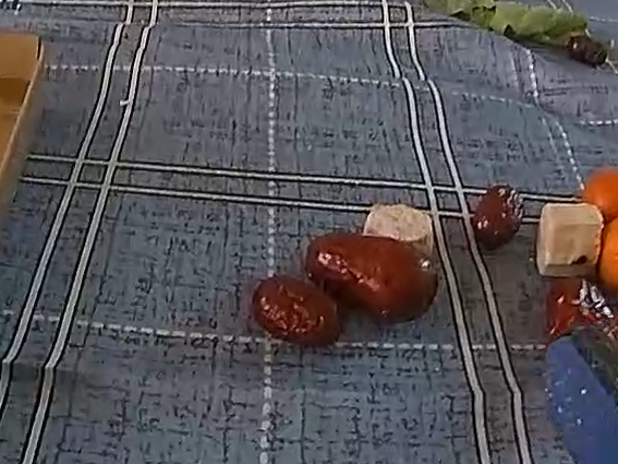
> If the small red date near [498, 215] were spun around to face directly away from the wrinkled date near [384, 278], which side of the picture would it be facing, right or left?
right
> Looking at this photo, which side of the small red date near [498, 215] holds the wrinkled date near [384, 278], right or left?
left
